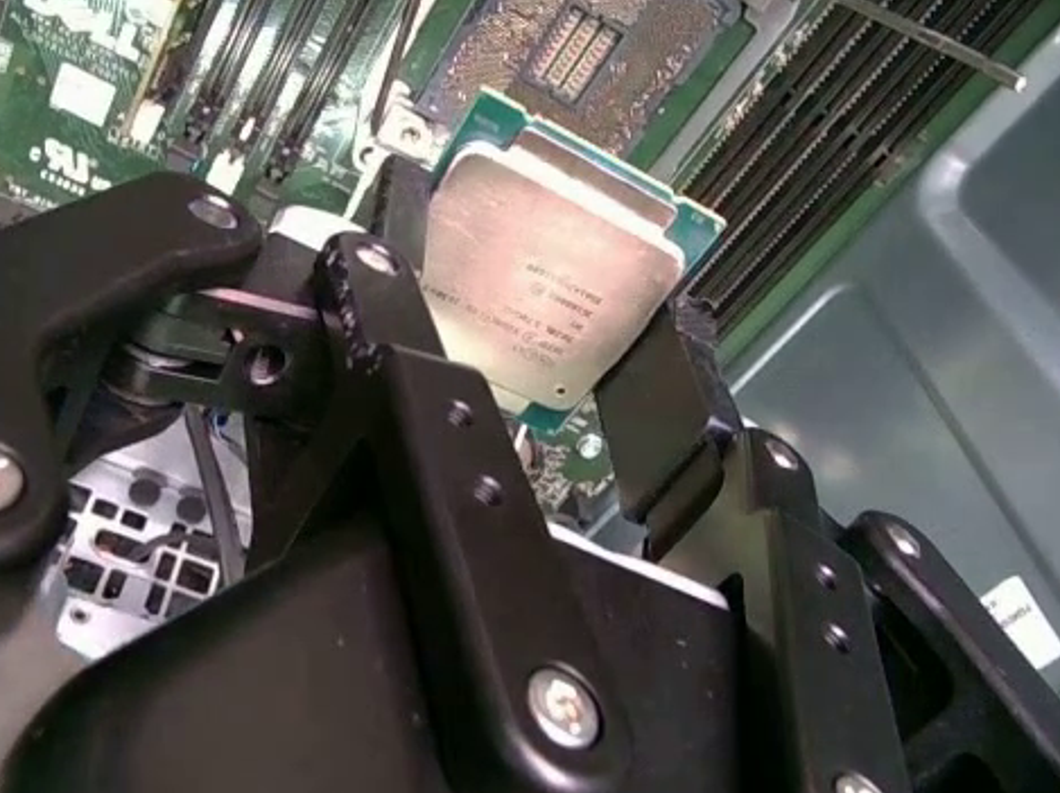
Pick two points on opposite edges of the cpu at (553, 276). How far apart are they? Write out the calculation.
Real size ≈ 4.2 cm
Edges: (429, 203), (643, 329)
Size in the image = √((643 - 429)² + (329 - 203)²) = 248 px
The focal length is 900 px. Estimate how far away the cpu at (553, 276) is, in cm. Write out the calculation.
Depth = focal length × real size / size in the image = 900 × 4.2 / 248 = 15.2 cm
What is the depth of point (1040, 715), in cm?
9.2
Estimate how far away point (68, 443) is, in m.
0.094
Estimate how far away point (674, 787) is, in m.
0.070
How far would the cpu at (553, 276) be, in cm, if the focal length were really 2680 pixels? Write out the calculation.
Depth = focal length × real size / size in the image = 2680 × 4.2 / 248 = 45.4 cm
